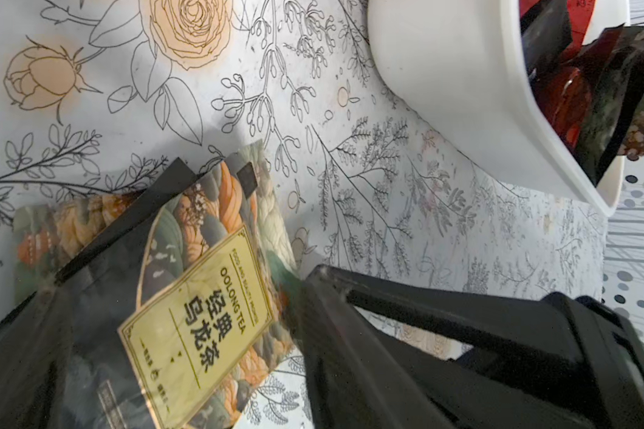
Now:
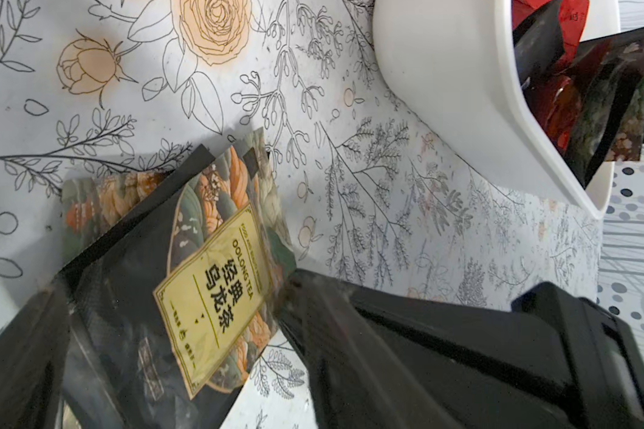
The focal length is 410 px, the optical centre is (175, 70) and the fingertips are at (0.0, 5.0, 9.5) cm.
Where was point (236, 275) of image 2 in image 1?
[223, 307]
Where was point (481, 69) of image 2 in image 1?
[485, 62]
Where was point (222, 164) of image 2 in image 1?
[210, 183]
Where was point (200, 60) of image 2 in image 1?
[175, 64]
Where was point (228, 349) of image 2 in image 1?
[212, 389]
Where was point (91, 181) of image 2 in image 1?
[47, 208]
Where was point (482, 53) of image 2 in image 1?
[487, 45]
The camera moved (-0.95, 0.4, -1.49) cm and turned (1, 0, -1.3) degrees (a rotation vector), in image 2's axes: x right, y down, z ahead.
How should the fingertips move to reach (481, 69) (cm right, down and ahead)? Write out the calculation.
Same point in image 1: (485, 62)
Lens distortion: small
With the camera's turn undone = (485, 62) rotated by (-1, 0, 1.3) degrees = (485, 76)
Parallax in y = 76 − 69 = 7 px, too small to triangulate
Estimated depth ≈ 17.2 cm
Right of the camera = (x − centre x) × depth / focal length = (481 − 175) × 17.2 / 410 = 12.8 cm
Down from the camera = (y − centre y) × depth / focal length = (69 − 70) × 17.2 / 410 = 0.0 cm
Offset = (right, down, depth) − fingertips = (12.8, 0.0, 17.2) − (0.0, 5.0, 9.5) = (12.8, -5.0, 7.7) cm
Would closing now pinch that exact spot? no
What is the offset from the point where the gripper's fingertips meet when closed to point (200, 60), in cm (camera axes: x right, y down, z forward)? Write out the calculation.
Same point in image 1: (175, 64)
Lens distortion: small
With the camera's turn undone = (175, 64) rotated by (-1, 0, 1.3) degrees = (175, 71)
Parallax in x = 175 − 200 = -25 px
Pixels from centre = 175 − 175 = 0 px
Depth = (focal length × move right − pixels from centre × move ahead) / parallax = (410 × (-0.95) − 0 × (-1.49)) / (-25) = (-389.5 − 0) / (-25) = -389.5 / (-25) = 15.6 cm
Right of the camera = (x − centre x) × depth / focal length = (200 − 175) × 15.6 / 410 = 1.0 cm
Down from the camera = (y − centre y) × depth / focal length = (60 − 70) × 15.6 / 410 = -0.4 cm
Offset = (right, down, depth) − fingertips = (1.0, -0.4, 15.6) − (0.0, 5.0, 9.5) = (1.0, -5.4, 6.1) cm
Would closing now pinch that exact spot? no
